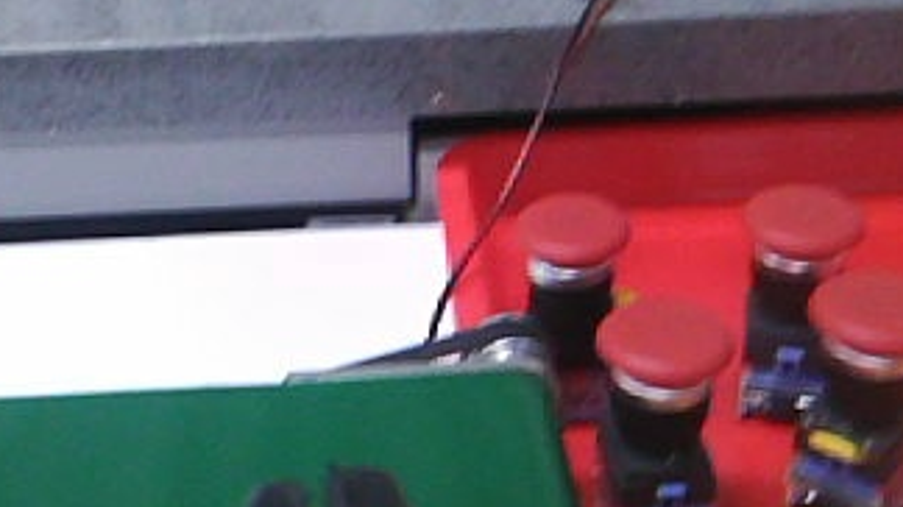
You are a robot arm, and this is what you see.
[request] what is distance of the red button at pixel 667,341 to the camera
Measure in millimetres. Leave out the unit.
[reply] 393
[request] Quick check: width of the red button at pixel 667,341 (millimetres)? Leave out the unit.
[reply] 37
